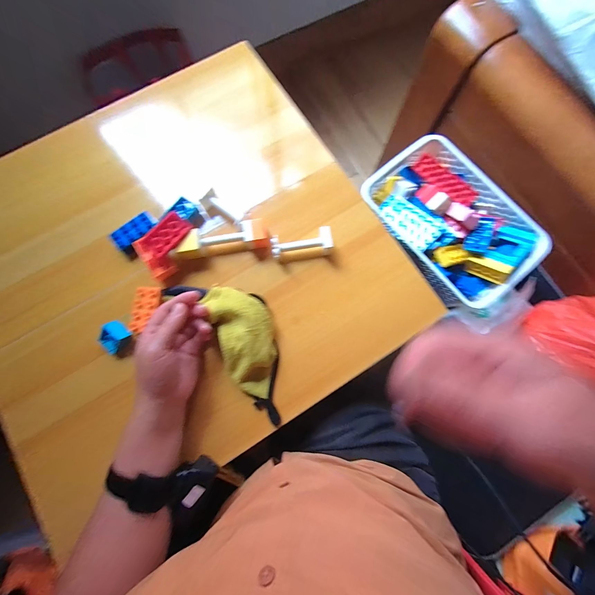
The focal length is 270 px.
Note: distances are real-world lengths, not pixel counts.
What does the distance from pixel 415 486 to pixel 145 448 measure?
1.145ft

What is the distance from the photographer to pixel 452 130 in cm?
61.5

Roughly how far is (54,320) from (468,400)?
1.647 ft

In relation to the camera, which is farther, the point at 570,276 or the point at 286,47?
the point at 286,47

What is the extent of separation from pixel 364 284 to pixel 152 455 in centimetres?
34.0

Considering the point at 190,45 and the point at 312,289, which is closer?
the point at 312,289

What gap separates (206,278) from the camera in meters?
0.402

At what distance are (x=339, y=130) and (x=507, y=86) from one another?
700mm

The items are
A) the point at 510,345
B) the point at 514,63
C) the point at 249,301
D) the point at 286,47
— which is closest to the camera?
the point at 510,345

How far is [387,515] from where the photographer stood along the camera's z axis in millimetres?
266

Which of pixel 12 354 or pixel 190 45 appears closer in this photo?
pixel 12 354

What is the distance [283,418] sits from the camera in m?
0.361

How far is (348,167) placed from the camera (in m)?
1.003

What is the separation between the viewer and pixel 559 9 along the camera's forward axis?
1.477 ft

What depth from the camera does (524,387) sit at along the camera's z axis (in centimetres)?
12.9

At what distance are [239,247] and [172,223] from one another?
0.316 feet

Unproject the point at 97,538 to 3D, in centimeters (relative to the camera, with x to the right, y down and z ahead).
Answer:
(-20.1, 24.2, 27.2)

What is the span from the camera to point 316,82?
1016 millimetres

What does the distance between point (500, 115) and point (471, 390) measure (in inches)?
24.78

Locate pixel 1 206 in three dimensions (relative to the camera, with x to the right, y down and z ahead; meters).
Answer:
(-0.475, -0.146, 0.434)

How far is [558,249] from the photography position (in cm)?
54.6

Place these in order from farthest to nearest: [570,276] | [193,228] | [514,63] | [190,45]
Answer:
[190,45]
[570,276]
[514,63]
[193,228]

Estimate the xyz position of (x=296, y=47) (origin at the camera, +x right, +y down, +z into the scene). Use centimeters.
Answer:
(-0.3, -86.1, 93.2)
